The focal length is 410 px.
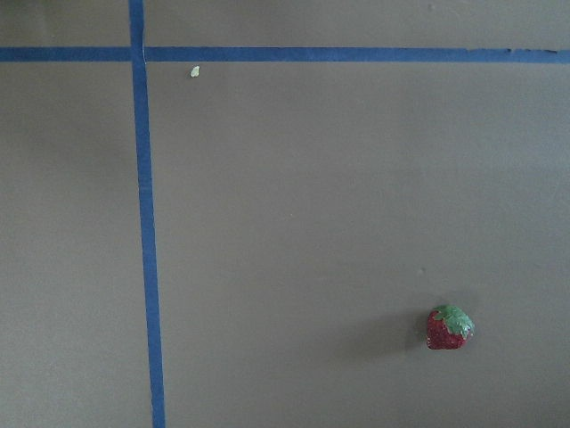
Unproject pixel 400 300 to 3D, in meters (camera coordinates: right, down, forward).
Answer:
(0.089, 0.065, 0.320)

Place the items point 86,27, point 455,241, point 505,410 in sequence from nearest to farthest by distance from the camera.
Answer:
point 86,27 → point 455,241 → point 505,410

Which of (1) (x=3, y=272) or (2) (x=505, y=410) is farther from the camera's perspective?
(2) (x=505, y=410)

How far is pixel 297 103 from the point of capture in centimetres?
29.5

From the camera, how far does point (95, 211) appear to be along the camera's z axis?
0.296 metres

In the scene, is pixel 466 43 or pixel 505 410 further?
pixel 505 410

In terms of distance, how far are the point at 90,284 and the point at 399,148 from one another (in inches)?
9.74

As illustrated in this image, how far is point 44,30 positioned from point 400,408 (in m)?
0.382

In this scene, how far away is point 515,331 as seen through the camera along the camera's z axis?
0.330 metres

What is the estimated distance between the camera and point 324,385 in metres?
0.326

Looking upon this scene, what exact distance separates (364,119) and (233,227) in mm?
123

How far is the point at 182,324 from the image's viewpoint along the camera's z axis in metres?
0.312

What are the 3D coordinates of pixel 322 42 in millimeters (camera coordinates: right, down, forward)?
(26, -122, 290)

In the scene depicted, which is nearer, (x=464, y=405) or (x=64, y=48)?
(x=64, y=48)

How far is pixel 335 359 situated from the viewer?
1.062ft

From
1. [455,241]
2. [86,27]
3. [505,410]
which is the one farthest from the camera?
[505,410]

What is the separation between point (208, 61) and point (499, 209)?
0.240 meters

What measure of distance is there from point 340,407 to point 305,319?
0.258 feet

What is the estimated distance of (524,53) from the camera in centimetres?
30.0

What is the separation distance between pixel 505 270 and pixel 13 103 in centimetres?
37.9

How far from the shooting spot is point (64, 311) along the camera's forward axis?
12.00 inches

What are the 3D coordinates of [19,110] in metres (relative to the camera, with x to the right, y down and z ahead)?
(-0.183, -0.073, 0.283)

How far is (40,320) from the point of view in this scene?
0.305m
